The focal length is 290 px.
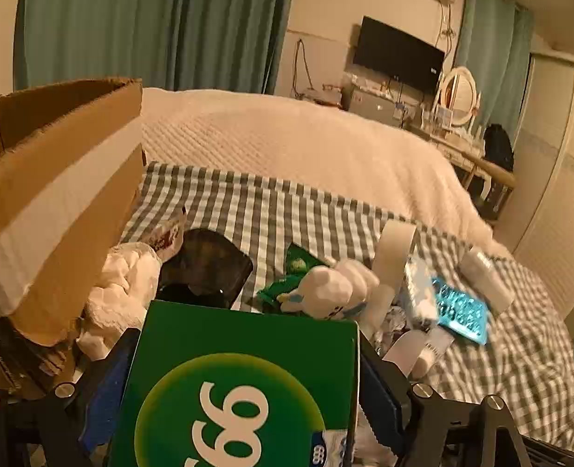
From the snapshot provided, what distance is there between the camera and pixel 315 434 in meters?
0.07

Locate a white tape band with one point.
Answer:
[12, 226]

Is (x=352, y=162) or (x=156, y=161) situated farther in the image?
(x=352, y=162)

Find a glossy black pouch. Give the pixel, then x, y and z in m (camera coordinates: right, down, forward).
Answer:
[206, 267], at (-0.054, 0.023, 0.188)

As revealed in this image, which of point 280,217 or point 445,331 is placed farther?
point 280,217

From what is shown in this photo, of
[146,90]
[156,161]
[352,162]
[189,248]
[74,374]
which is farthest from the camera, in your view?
[146,90]

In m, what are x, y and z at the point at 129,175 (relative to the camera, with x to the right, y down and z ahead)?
(-0.139, -0.055, 0.225)

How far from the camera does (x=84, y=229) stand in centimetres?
13.0

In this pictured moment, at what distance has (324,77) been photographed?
1964 mm

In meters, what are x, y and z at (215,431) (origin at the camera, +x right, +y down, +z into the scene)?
(-0.019, 0.057, 0.066)

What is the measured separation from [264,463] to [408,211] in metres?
0.43

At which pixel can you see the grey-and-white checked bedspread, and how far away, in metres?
(300, 212), 0.340 metres

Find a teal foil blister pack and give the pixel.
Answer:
[462, 309]

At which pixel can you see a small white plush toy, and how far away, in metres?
(327, 286), 0.197 metres

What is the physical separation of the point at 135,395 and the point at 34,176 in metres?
0.09

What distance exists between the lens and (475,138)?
197.3cm

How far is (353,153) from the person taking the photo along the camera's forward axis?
0.48 m

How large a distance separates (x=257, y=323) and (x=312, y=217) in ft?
0.84

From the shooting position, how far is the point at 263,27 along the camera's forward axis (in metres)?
1.80

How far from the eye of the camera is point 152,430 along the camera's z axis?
0.207 ft

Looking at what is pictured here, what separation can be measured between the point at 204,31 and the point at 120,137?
2.29m

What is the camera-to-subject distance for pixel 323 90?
75.73 inches
